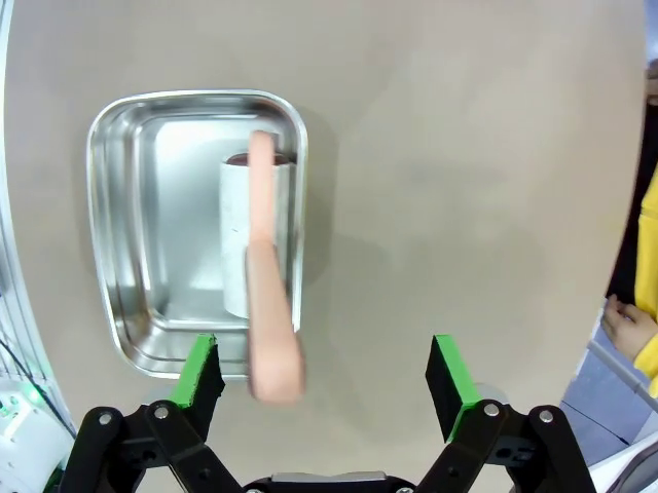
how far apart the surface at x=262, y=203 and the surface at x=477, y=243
Roughly 188 millimetres.
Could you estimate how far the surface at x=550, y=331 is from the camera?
349 millimetres.
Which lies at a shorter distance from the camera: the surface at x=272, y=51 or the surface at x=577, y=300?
The surface at x=272, y=51, I think.
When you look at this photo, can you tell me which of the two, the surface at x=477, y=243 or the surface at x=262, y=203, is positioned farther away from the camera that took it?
That's the surface at x=477, y=243.
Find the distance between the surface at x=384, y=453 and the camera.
The camera is 376 millimetres from the surface at x=384, y=453.
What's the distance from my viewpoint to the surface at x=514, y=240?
Depth: 302 millimetres.
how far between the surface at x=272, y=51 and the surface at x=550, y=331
Close to 376 millimetres.
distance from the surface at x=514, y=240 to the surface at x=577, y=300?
The distance is about 129 millimetres.
